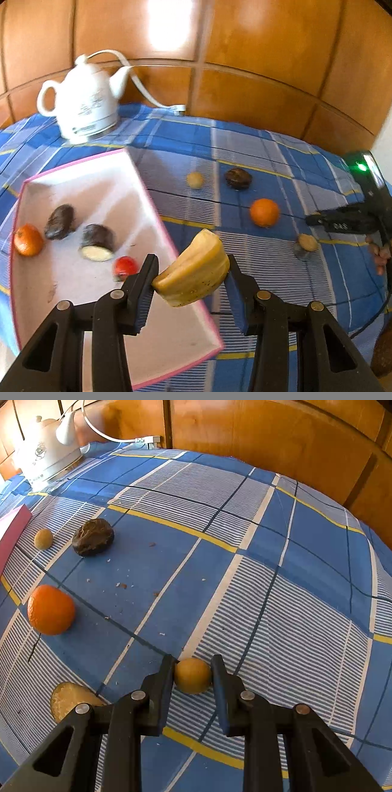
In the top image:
<question>Find the depth of the point at (228, 278).
Options: 98mm | 315mm | 176mm</question>
<answer>98mm</answer>
<question>I need the depth offset of the point at (344, 159) relative to the point at (144, 347), please.
Options: 216mm | 49mm | 453mm | 103mm</question>
<answer>453mm</answer>
<question>Depth check: is the point at (122, 141) in front of the point at (105, 243) from the camera's point of view?
Options: Yes | No</question>
<answer>No</answer>
<question>Estimate the camera's range to the point at (178, 309).
Options: 155mm | 94mm</question>
<answer>155mm</answer>
